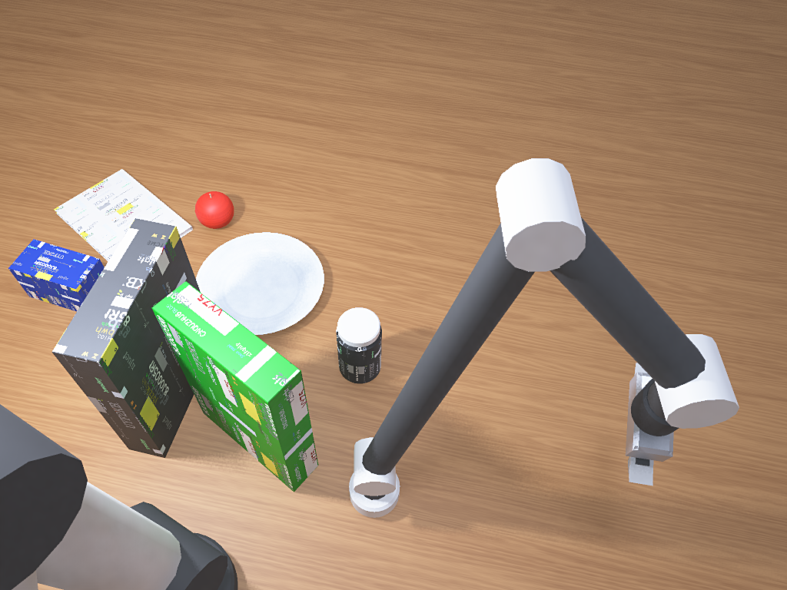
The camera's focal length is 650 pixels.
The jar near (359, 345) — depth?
94.7 cm
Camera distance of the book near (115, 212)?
123.2 cm
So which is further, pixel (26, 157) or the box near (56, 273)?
pixel (26, 157)
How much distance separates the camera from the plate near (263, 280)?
115.6 cm
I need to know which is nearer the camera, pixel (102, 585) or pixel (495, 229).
pixel (102, 585)
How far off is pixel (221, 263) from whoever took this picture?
116.3 cm
